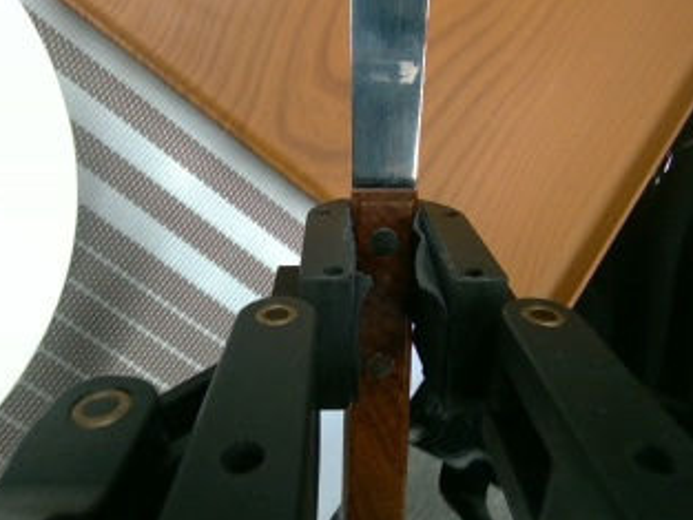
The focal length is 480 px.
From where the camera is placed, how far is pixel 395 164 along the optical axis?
0.306 feet

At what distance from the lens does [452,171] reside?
21.3 centimetres

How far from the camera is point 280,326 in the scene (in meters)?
0.071

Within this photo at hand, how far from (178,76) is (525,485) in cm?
17.8

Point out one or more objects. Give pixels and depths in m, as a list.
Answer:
- wooden-handled knife (386, 129): 0.091 m

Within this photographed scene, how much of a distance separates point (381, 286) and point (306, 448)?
5.1 centimetres

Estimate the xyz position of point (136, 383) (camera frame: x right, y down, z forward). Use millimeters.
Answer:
(-28, 16, 63)

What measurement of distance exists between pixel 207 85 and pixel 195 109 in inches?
0.40

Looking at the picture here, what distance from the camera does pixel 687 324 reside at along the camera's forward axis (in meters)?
0.254

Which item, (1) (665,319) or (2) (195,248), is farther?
(1) (665,319)

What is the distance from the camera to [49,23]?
0.572 feet

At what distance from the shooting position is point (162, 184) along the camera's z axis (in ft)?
0.603

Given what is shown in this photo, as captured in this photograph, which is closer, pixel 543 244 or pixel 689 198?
pixel 543 244

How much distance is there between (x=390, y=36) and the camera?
86 millimetres

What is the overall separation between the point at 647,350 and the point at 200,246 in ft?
0.769

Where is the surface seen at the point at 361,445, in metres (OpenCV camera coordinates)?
(0.003, 0.041, 0.106)

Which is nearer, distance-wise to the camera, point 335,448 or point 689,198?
point 335,448

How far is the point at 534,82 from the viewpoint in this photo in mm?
226
